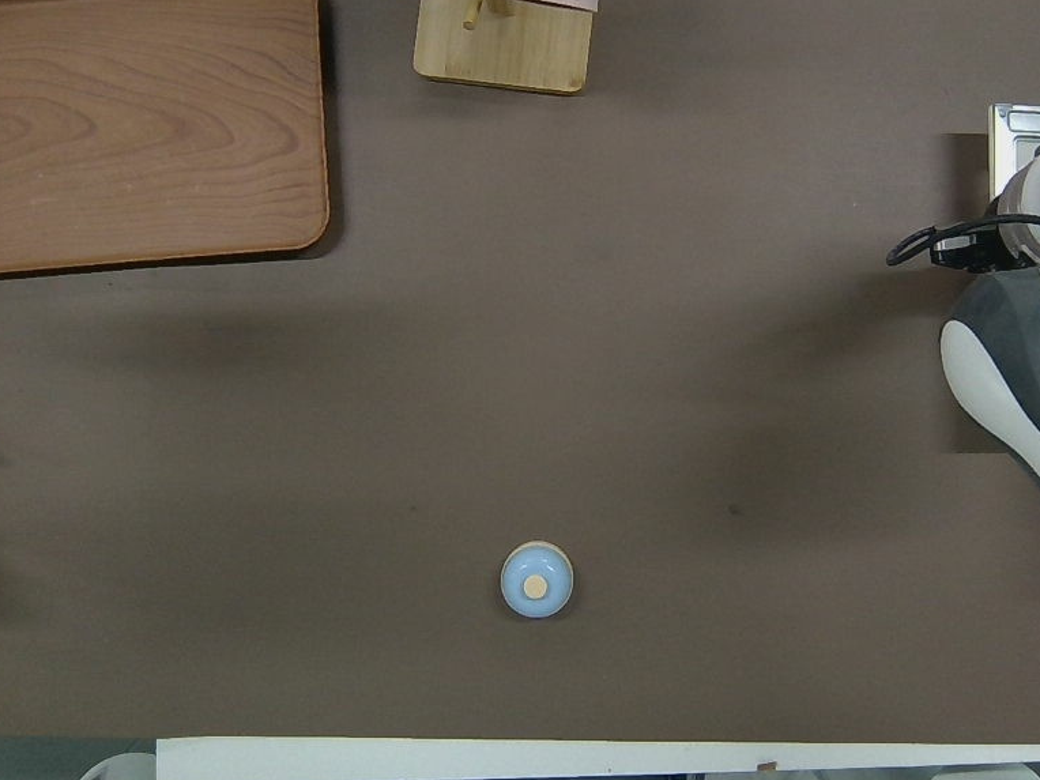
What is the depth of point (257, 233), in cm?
84.8
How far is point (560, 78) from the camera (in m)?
0.864
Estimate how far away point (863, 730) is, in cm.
81.9
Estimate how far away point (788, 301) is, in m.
0.852
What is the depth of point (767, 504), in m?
0.838
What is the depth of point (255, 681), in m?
0.820
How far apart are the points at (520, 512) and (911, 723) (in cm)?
38.9
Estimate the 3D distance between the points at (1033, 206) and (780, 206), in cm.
28.7
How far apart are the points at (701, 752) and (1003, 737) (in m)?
0.265
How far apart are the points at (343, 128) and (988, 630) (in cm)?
74.1
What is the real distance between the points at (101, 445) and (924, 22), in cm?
85.3
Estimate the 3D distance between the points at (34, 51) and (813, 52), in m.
0.729
